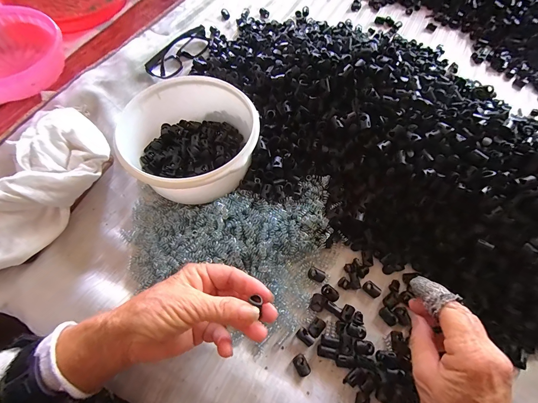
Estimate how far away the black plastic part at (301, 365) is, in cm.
28.0
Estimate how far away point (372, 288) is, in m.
0.315
